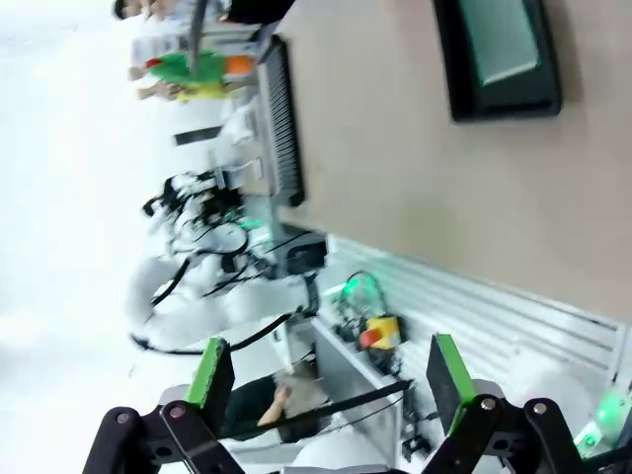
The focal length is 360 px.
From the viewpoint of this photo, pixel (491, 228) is three hundred sixty-seven millimetres away.
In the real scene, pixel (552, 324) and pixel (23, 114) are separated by six thousand two hundred forty-four millimetres, point to point.
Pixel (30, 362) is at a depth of four thousand four hundred sixty-nine millimetres.
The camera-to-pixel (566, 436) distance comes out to seventy-two millimetres.
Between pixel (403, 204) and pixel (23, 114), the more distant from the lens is pixel (23, 114).
